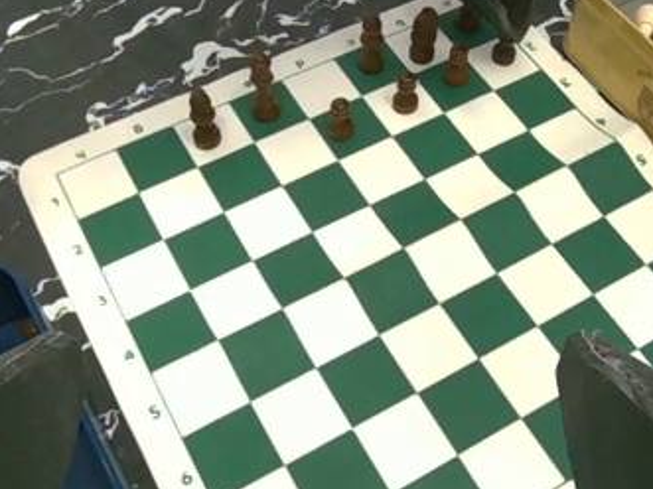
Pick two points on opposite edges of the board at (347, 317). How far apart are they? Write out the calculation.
Physical span ≈ 33.5 cm
Edge pixels: (141, 447), (642, 132)
Apparent span = √((642 − 141)² + (447 − 132)²) = 592 px
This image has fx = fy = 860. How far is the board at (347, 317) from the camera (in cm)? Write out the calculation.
Depth = focal length × physical span / apparent span = 860 × 33.5 / 592 = 48.7 cm
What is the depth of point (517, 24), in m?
0.505
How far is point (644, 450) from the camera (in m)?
0.107
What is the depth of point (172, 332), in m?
0.444
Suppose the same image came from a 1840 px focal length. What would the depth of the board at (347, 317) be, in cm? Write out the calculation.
Depth = focal length × physical span / apparent span = 1840 × 33.5 / 592 = 104.1 cm
